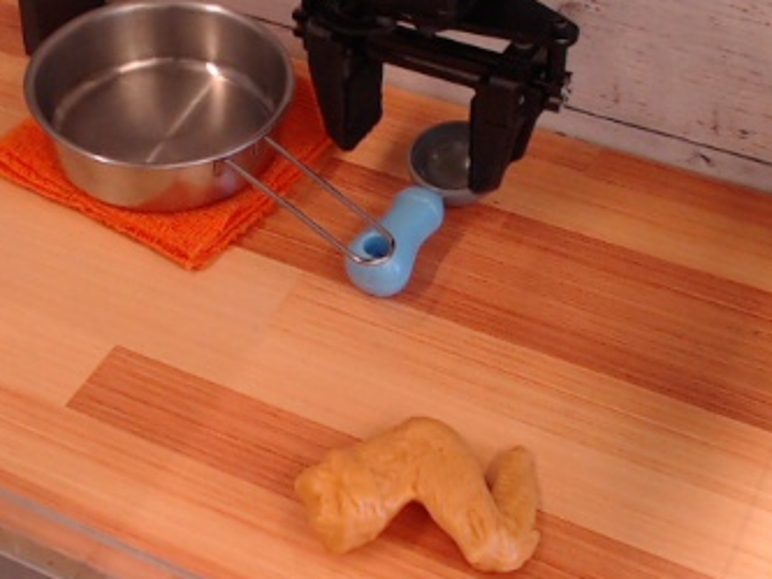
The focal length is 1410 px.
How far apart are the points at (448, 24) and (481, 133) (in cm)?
4.0
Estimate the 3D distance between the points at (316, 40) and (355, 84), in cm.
2.7
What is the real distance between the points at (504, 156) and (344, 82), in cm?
6.3
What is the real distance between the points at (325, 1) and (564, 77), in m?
0.087
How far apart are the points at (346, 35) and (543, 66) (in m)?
0.070
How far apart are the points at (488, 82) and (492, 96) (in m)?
0.005
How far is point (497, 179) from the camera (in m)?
0.487
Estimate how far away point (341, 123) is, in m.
0.507
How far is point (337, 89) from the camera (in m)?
0.496
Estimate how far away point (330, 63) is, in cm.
49.0
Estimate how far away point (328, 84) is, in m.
0.497
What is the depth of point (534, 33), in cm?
45.0
